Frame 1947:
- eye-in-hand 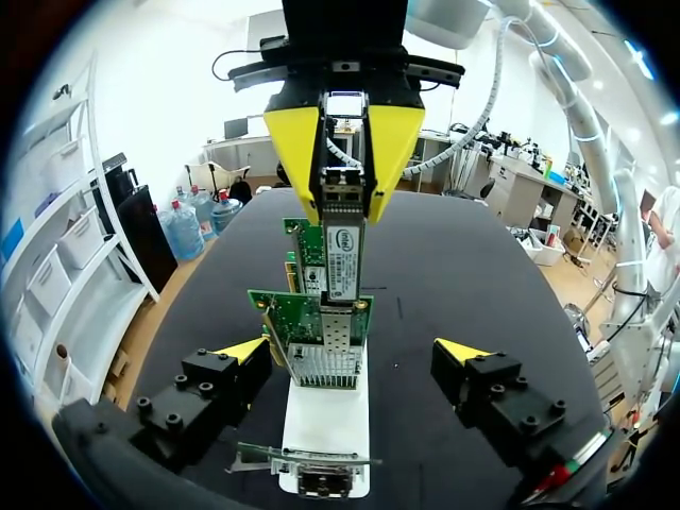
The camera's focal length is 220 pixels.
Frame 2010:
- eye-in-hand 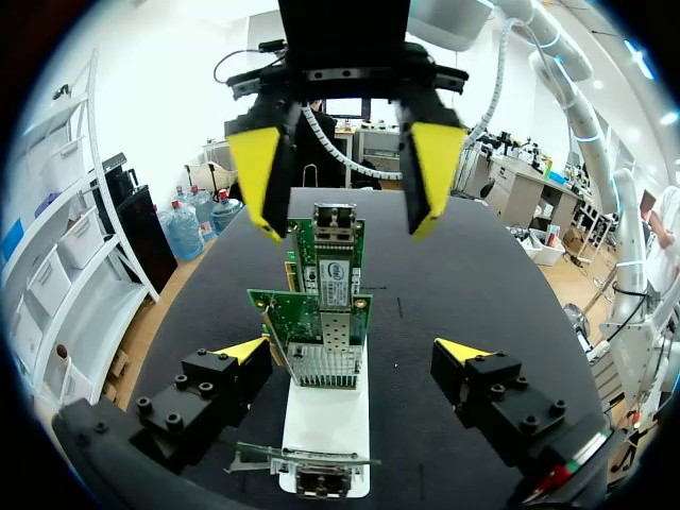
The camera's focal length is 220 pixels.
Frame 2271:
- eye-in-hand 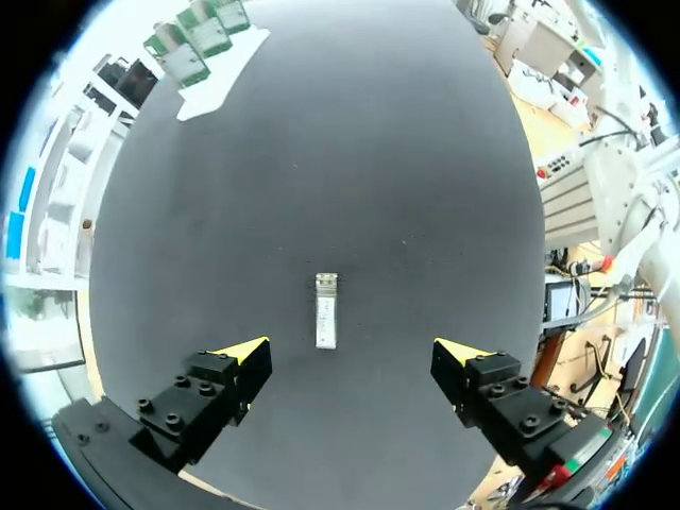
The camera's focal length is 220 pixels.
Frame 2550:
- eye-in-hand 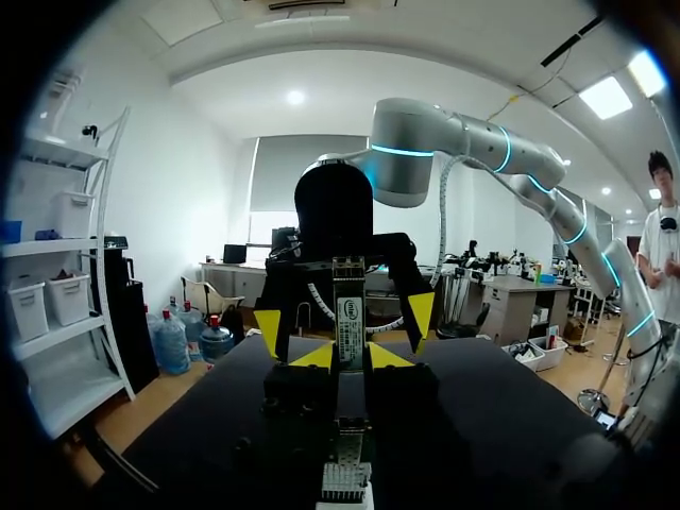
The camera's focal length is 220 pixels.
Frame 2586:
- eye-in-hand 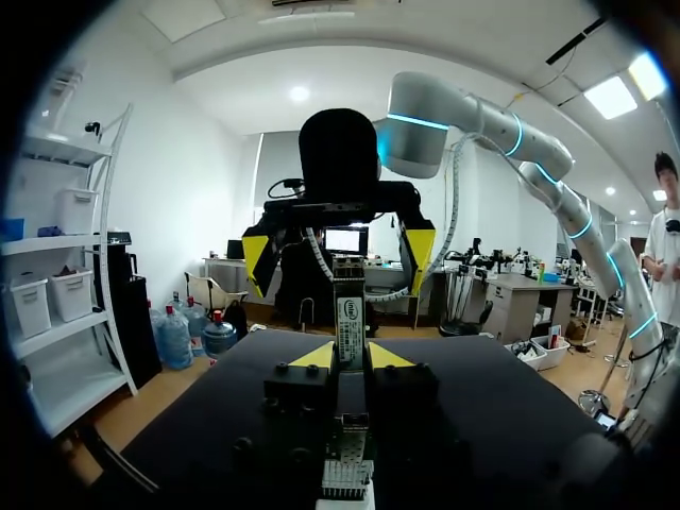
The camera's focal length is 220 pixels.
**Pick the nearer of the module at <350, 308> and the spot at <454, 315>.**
The module at <350, 308>.

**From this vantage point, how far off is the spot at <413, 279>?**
4.9 inches.

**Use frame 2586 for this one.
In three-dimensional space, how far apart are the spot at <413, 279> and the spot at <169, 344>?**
71.7 inches.

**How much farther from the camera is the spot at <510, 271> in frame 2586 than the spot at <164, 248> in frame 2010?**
45.6 inches.

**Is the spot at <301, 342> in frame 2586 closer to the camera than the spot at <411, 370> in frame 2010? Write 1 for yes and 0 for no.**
0

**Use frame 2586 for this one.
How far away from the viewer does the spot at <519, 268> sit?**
91.9 inches.

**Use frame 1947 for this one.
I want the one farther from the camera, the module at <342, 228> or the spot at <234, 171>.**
The spot at <234, 171>.

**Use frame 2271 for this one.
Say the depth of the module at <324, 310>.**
6.2 inches.

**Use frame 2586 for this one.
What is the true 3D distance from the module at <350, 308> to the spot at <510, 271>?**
122.9 inches.

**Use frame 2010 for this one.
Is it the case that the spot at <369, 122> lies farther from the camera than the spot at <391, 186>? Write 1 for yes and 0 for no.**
0

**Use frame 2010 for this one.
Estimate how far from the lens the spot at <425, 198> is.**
3.5 inches.

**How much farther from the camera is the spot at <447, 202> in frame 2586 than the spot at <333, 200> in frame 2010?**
90.6 inches.

